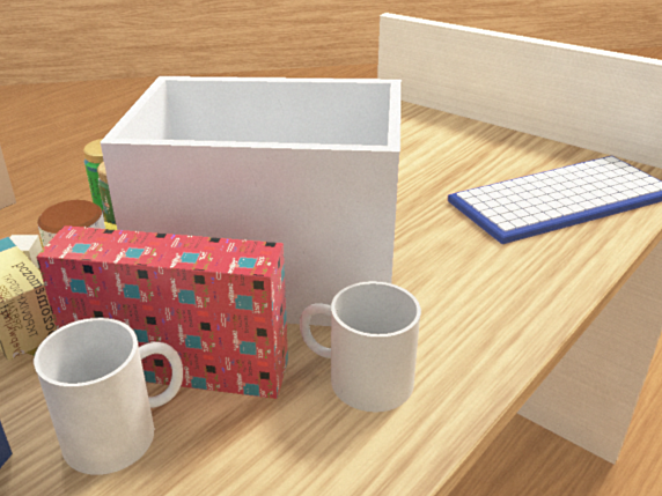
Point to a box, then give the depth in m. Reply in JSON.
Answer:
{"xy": [178, 301], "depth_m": 0.624}

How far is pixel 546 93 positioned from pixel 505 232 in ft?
1.21

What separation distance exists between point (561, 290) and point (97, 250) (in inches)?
21.17

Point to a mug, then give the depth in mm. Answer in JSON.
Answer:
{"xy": [365, 356], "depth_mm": 628}

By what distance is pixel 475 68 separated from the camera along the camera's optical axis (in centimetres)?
122.5

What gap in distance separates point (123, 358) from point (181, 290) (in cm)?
8.8

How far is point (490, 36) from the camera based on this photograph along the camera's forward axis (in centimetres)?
118.1

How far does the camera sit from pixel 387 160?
65.2 cm

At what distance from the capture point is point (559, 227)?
0.94 metres

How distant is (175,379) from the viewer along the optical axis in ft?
2.06

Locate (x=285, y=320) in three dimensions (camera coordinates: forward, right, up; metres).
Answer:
(0.685, -0.047, -0.074)

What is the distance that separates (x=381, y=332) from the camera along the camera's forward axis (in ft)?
2.34

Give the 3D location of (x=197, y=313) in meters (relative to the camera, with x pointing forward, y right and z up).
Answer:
(0.629, -0.126, -0.062)

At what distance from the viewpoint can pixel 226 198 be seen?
691 mm

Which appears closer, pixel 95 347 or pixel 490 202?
pixel 95 347

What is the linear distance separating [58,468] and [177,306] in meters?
0.18

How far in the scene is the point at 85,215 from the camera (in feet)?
2.50

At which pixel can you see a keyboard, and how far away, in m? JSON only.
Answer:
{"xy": [559, 198], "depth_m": 0.986}
